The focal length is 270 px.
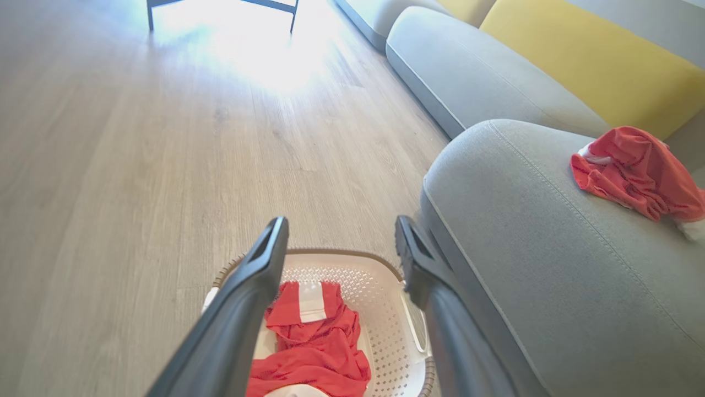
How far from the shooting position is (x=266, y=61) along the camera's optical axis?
3.756 ft

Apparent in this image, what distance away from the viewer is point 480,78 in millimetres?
1029

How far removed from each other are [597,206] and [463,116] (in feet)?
2.401

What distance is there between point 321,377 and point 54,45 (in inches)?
46.58

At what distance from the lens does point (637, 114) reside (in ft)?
3.396

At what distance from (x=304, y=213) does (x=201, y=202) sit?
0.760ft

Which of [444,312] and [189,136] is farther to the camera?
[189,136]

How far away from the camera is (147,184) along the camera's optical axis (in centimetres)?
58.4

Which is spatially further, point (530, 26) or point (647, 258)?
point (530, 26)

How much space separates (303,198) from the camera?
708mm

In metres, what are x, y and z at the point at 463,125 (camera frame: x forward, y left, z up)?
(1.089, -0.455, 0.257)

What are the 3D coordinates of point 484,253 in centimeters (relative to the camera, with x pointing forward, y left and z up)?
(54.9, -27.3, -13.1)

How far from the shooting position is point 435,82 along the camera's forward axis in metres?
1.237

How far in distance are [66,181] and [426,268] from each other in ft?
2.454

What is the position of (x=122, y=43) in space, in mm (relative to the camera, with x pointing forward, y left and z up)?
(893, 781, 502)

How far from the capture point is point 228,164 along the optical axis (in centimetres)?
70.0

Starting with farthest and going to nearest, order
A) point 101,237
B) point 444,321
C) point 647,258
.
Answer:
point 101,237
point 647,258
point 444,321

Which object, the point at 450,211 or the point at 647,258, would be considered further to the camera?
the point at 450,211

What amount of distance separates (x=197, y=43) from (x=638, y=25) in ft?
6.768

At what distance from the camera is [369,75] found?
4.692 feet

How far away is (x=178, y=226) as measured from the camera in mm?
545

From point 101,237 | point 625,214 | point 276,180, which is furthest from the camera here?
point 276,180

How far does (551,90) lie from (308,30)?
1.304 m
